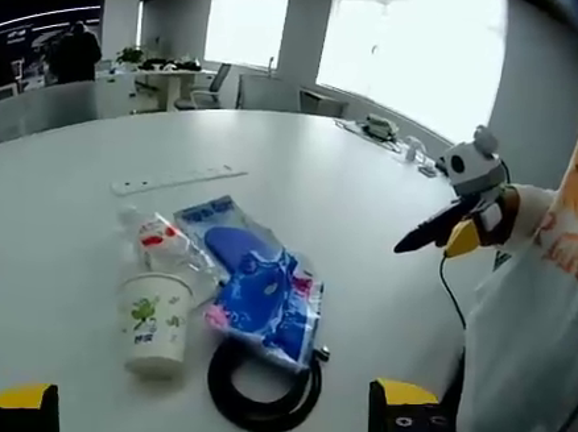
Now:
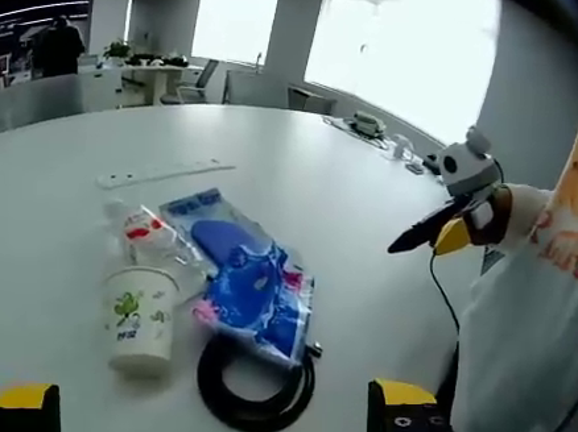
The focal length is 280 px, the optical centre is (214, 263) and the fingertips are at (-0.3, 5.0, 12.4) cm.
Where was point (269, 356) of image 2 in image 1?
[276, 360]
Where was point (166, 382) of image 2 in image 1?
[179, 383]
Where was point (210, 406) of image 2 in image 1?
[220, 407]
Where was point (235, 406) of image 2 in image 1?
[244, 407]
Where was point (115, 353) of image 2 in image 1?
[131, 356]
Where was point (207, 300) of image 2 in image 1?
[219, 306]
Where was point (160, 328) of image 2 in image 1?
[174, 332]
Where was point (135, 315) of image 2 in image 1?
[151, 319]
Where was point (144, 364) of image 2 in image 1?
[158, 366]
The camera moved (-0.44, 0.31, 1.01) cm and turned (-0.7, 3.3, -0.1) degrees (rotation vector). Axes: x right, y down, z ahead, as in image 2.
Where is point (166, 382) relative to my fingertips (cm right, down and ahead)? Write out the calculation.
Same point in image 1: (179, 383)
Lens distortion: small
With the camera's turn undone = (179, 383) rotated by (0.7, -3.3, 0.1) degrees = (163, 380)
Shift in x = 163 − 166 = -3 px, too small to triangulate
Depth ≈ 23.0 cm
Right of the camera ≈ -4.2 cm
Down from the camera ≈ 10.6 cm
From the fingertips = (right, down, depth) − fingertips = (-4.2, 10.6, 23.0) − (-0.3, 5.0, 12.4) = (-3.9, 5.6, 10.6) cm
If I closed now, would that point be between the fingertips? no
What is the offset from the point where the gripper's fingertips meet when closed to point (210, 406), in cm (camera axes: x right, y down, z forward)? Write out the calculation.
Same point in image 1: (220, 407)
Lens distortion: too large to triangulate
Depth ≈ 21.3 cm
Right of the camera ≈ -0.3 cm
Down from the camera ≈ 12.0 cm
From the fingertips = (right, down, depth) − fingertips = (-0.3, 12.0, 21.3) − (-0.3, 5.0, 12.4) = (0.0, 7.0, 8.9) cm
If I closed now, would that point be between the fingertips? no
